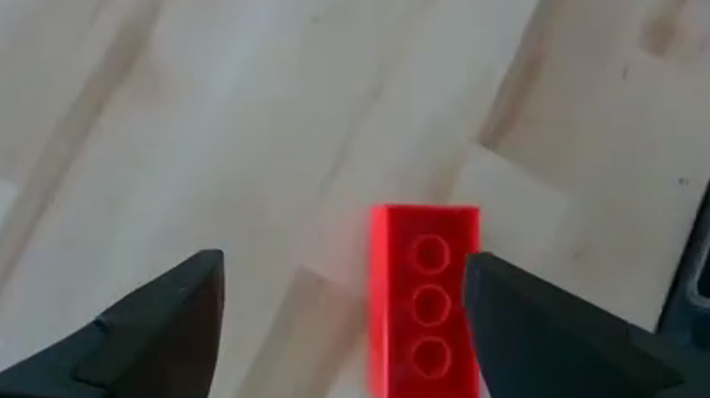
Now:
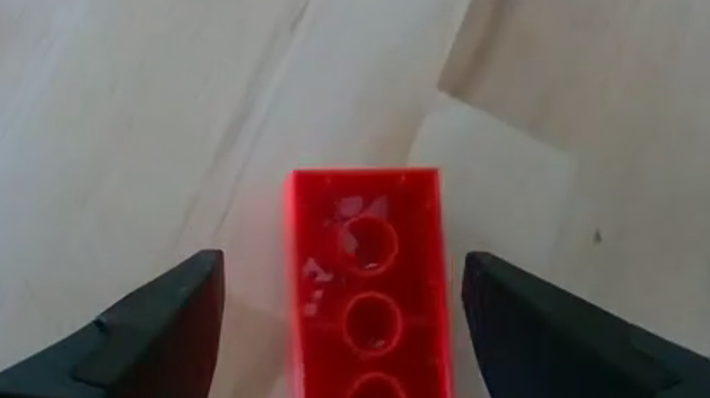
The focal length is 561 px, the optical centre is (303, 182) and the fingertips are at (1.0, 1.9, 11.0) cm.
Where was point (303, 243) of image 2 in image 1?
[393, 255]
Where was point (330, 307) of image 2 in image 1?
[403, 294]
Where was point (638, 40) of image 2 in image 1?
[619, 112]
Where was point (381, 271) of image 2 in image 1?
[438, 272]
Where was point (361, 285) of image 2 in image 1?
[424, 280]
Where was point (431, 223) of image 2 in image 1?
[472, 242]
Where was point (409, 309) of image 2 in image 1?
[455, 296]
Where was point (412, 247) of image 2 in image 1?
[459, 257]
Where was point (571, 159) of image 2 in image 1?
[563, 196]
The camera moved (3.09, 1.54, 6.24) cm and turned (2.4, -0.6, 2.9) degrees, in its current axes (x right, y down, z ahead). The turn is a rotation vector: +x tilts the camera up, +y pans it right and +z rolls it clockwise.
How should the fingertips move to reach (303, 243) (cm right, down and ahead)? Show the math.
In image 1: (393, 255)
Lens distortion: small
Corrected for the turn = (393, 255) rotated by (-2.4, 0.6, -2.9) degrees = (404, 274)
Shift in x = 404 - 303 = 101 px
Pixels from centre = 404 - 303 = 101 px
Depth = (focal length * move right - pixels from centre * move ahead) / shift = (561 * 3.09 - 101 * 6.24) / 101 = (1733.49 - 630.24) / 101 = 1103.25 / 101 = 10.9 cm
Right of the camera = (x - centre x) * depth / focal length = (303 - 303) * 10.9 / 561 = 0.0 cm
Down from the camera = (y - centre y) * depth / focal length = (243 - 182) * 10.9 / 561 = 1.2 cm
Offset = (right, down, depth) - fingertips = (0.0, 1.2, 10.9) - (1.0, 1.9, 11.0) = (-1.0, -0.7, -0.1) cm
Between the fingers? yes
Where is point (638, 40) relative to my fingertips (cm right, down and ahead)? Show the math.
In image 1: (619, 112)
Lens distortion: small
Corrected for the turn = (619, 112) rotated by (-2.4, 0.6, -2.9) degrees = (622, 119)
Shift in y = 119 - 40 = 79 px
Pixels from centre = 119 - 182 = -63 px
Depth = (focal length * move down - pixels from centre * move ahead) / shift = (561 * 1.54 - (-63) * 6.24) / 79 = (863.94 - (-393.12)) / 79 = 1257.06 / 79 = 15.9 cm
Right of the camera = (x - centre x) * depth / focal length = (638 - 303) * 15.9 / 561 = 9.5 cm
Down from the camera = (y - centre y) * depth / focal length = (40 - 182) * 15.9 / 561 = -4.0 cm
Offset = (right, down, depth) - fingertips = (9.5, -4.0, 15.9) - (1.0, 1.9, 11.0) = (8.5, -5.9, 4.9) cm
Between the fingers? no
